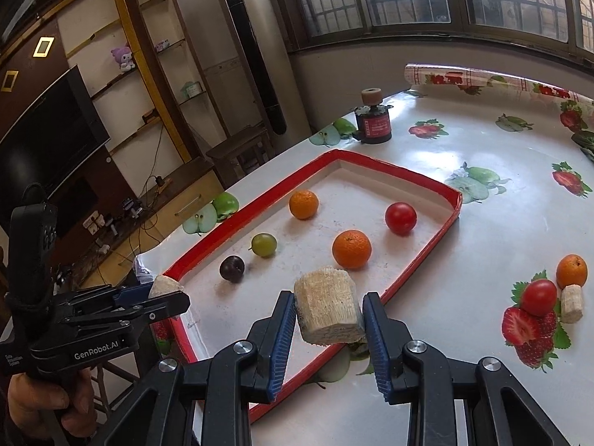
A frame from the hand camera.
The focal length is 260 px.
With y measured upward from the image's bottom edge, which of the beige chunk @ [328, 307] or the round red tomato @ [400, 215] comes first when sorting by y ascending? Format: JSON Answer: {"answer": "the beige chunk"}
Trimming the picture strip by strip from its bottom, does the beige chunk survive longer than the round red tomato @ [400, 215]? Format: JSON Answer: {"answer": "no"}
